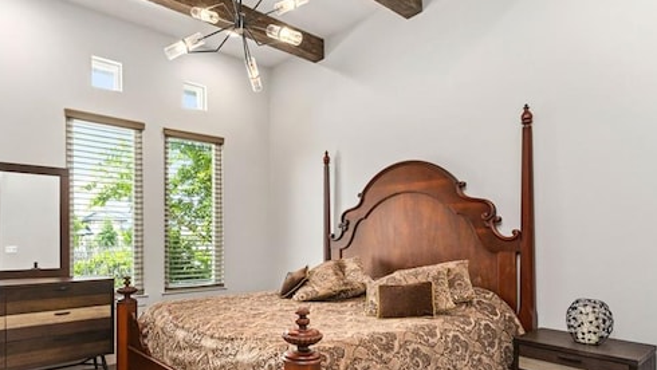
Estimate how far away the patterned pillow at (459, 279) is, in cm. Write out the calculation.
Edges: (456, 260), (464, 304)
Actual span ~ 31.8 cm
Apparent span = sqrt((464 - 456)**2 + (304 - 260)**2) = 45 px
Focal length ~ 430 px
Distance from the camera = focal length * actual span / apparent span = 430 * 31.8 / 45 = 303.9 cm
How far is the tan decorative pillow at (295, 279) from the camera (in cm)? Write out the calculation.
Edges: (308, 266), (279, 295)
Actual span ~ 36.1 cm
Apparent span = sqrt((308 - 279)**2 + (295 - 266)**2) = 41 px
Distance from the camera = focal length * actual span / apparent span = 430 * 36.1 / 41 = 378.6 cm
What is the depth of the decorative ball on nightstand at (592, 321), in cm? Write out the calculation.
Edges: (565, 321), (614, 321)
Actual span ~ 28.9 cm
Apparent span = 614 - 565 = 49 px
Distance from the camera = focal length * actual span / apparent span = 430 * 28.9 / 49 = 253.6 cm
